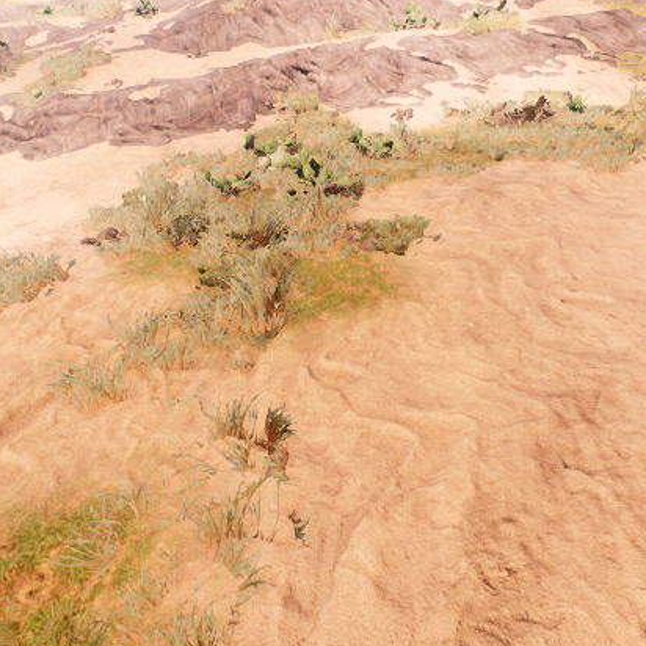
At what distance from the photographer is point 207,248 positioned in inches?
155

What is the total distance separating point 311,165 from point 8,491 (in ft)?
15.0

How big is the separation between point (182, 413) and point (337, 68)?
9182 mm

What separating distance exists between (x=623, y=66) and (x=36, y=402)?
1134 cm

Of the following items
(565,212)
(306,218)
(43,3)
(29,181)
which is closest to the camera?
(565,212)

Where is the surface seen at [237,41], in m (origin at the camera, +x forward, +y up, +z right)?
(11.80, 6.96, -2.10)

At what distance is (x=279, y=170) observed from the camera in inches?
262

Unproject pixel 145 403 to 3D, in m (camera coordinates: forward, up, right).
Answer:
(2.45, -0.35, -0.81)

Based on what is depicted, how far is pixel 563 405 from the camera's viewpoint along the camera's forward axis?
196 cm

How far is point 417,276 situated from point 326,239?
93 cm

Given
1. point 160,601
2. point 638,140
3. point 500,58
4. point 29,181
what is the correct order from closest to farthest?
point 160,601, point 638,140, point 29,181, point 500,58

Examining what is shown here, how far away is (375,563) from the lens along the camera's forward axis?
4.96 ft

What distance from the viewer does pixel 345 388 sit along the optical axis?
2307 millimetres

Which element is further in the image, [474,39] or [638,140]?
[474,39]

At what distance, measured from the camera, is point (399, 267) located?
11.1 ft

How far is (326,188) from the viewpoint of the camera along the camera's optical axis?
17.2ft

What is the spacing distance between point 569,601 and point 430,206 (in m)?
3.68

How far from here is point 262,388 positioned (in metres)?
2.41

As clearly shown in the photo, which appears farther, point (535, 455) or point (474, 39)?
point (474, 39)

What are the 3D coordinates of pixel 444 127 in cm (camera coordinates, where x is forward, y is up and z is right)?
(794, 328, 204)

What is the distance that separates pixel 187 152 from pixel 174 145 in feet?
1.92

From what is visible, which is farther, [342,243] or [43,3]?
[43,3]

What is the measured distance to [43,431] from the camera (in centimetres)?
242
